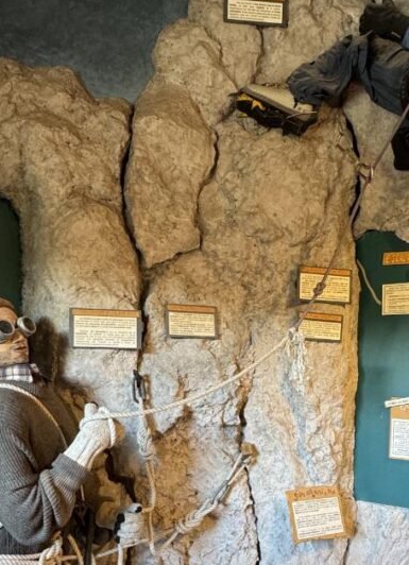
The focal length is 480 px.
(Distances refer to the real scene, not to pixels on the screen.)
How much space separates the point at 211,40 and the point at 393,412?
5.76 feet

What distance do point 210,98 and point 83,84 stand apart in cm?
53

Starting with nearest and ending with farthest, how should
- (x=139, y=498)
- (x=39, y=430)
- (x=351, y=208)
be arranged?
(x=39, y=430), (x=139, y=498), (x=351, y=208)

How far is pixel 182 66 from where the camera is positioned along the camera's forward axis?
2274 millimetres

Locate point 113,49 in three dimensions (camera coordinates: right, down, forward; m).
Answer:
(-0.37, -0.94, 2.33)

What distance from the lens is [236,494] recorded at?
75.0 inches

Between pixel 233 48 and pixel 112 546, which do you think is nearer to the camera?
pixel 112 546

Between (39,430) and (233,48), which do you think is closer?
(39,430)

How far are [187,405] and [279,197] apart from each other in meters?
0.92

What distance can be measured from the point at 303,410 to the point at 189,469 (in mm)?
542

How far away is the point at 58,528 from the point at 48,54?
1887 millimetres

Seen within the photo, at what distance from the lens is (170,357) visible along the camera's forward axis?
193 centimetres

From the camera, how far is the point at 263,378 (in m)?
2.01

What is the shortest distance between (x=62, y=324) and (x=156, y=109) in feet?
3.11

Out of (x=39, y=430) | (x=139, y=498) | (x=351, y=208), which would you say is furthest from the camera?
(x=351, y=208)

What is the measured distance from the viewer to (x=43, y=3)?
7.62 feet

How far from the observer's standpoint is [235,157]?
2.15 meters

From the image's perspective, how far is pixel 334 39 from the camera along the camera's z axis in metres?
2.30

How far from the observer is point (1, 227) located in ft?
6.50

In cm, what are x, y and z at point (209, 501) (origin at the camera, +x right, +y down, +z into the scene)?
(2, 91, 185)

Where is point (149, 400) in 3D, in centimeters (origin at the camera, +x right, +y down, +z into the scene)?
(-22, 48, 188)

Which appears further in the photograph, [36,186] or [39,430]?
[36,186]

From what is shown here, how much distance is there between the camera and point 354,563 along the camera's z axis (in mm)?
1912
